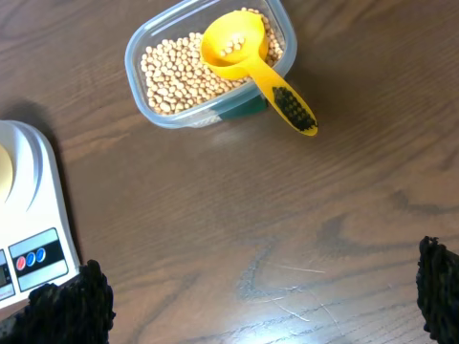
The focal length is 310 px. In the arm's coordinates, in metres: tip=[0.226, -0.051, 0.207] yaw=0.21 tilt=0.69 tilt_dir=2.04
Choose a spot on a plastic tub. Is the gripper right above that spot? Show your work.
Plastic tub: at (185, 18)
Spot straight below the gripper: (299, 257)
Gap right in the image: about -0.100 m
Gap up in the image: about 0.231 m
Image right, in the arm's axes = (cos(yaw), sin(yaw)) = (cos(0.21), sin(0.21)) = (0.978, 0.208)
Image up, in the arm's axes = (-sin(yaw), cos(yaw)) = (-0.208, 0.978)
Move = gap right * image right + gap up * image up = -0.100 * (0.978, 0.208) + 0.231 * (-0.208, 0.978) = (-0.146, 0.205) m
Goal = tip + move = (0.226, -0.051) + (-0.146, 0.205) = (0.080, 0.154) m
Distance to move = sqrt((-0.146)^2 + 0.205^2) = 0.252 m
Lined up (within 0.02 m)? 0.252 >= 0.02, so no
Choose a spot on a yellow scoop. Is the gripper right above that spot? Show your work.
Yellow scoop: at (250, 29)
Spot straight below the gripper: (299, 257)
Gap right in the image: about -0.036 m
Gap up in the image: about 0.214 m
Image right, in the arm's axes = (cos(yaw), sin(yaw)) = (cos(0.21), sin(0.21)) = (0.978, 0.208)
Image up, in the arm's axes = (-sin(yaw), cos(yaw)) = (-0.208, 0.978)
Move = gap right * image right + gap up * image up = -0.036 * (0.978, 0.208) + 0.214 * (-0.208, 0.978) = (-0.080, 0.202) m
Goal = tip + move = (0.226, -0.051) + (-0.080, 0.202) = (0.146, 0.151) m
Distance to move = sqrt((-0.080)^2 + 0.202^2) = 0.217 m
Lined up (within 0.02 m)? 0.217 >= 0.02, so no
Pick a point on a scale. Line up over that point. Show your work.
Scale: at (18, 256)
Spot straight below the gripper: (299, 257)
Gap right in the image: about -0.317 m
Gap up in the image: about -0.003 m
Image right, in the arm's axes = (cos(yaw), sin(yaw)) = (cos(0.21), sin(0.21)) = (0.978, 0.208)
Image up, in the arm's axes = (-sin(yaw), cos(yaw)) = (-0.208, 0.978)
Move = gap right * image right + gap up * image up = -0.317 * (0.978, 0.208) + (-0.003) * (-0.208, 0.978) = (-0.309, -0.069) m
Goal = tip + move = (0.226, -0.051) + (-0.309, -0.069) = (-0.083, -0.120) m
Distance to move = sqrt((-0.309)^2 + (-0.069)^2) = 0.317 m
Lined up before moving (within 0.02 m)? 0.317 >= 0.02, so no
